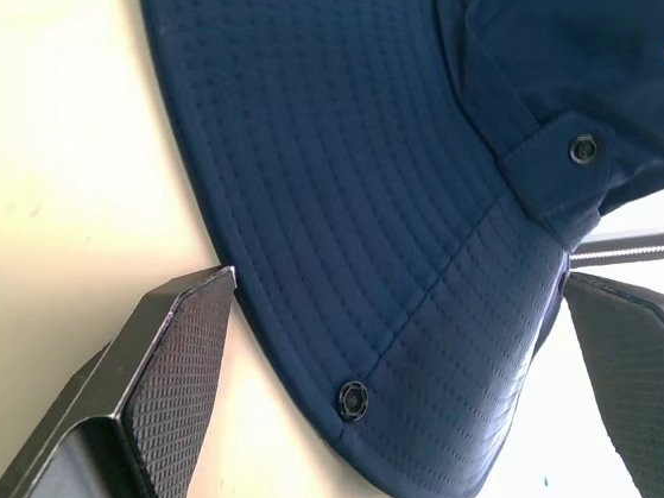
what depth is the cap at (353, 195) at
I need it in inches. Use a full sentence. The camera sees the cap at (353, 195) at a depth of 5.3 inches.
